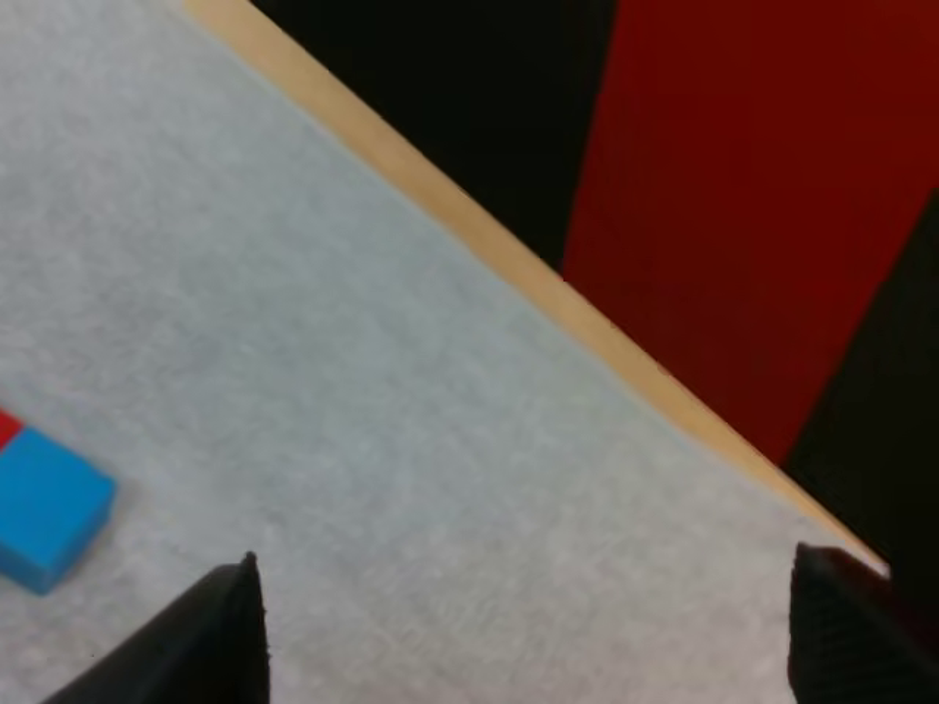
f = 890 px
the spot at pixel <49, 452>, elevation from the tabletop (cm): 4.0
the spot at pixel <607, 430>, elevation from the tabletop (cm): 0.0
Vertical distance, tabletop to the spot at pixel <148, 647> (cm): 29.0
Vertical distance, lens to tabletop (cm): 38.4
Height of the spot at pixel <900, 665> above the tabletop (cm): 32.0
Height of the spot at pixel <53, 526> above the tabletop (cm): 4.0
